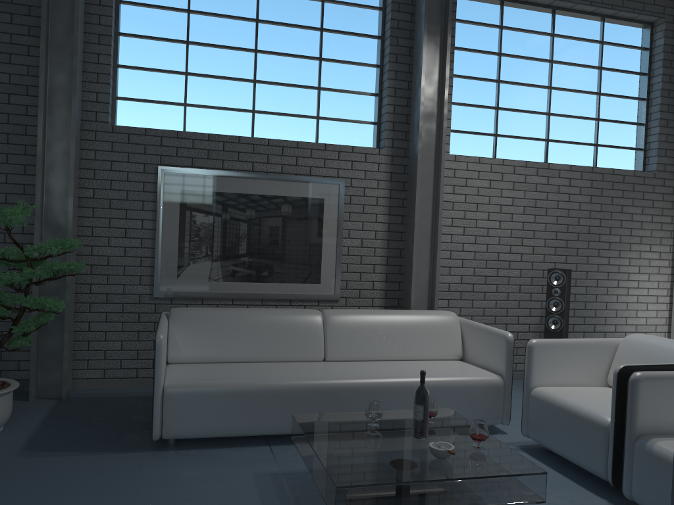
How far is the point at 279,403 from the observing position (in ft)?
11.1

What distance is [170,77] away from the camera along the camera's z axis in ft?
15.4

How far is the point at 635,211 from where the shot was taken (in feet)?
18.5

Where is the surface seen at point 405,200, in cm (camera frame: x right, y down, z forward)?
(59, -44, 502)

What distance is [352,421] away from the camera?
9.71 ft

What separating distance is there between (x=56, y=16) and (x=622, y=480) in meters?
4.49

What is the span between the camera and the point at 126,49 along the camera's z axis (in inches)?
181

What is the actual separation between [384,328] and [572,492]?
65.1 inches

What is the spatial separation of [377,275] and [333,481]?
2870 mm

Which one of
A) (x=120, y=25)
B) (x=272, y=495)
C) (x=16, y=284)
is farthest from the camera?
(x=120, y=25)

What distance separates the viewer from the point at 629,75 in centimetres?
579

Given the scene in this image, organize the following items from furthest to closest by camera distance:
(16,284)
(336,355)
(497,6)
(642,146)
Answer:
(642,146) > (497,6) > (336,355) > (16,284)

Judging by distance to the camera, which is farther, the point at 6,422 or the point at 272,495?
the point at 6,422

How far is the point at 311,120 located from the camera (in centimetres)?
499

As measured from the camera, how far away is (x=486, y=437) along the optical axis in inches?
103

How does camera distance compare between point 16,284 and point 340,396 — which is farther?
point 340,396

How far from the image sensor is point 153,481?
284cm

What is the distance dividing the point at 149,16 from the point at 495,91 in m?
3.09

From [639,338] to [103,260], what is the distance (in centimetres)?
376

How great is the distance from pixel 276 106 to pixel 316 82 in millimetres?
414

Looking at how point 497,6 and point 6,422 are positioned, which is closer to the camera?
point 6,422

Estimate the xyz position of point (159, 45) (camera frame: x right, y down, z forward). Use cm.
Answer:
(-141, -166, 465)

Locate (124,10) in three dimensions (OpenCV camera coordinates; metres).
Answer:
(-1.67, -1.90, 4.58)
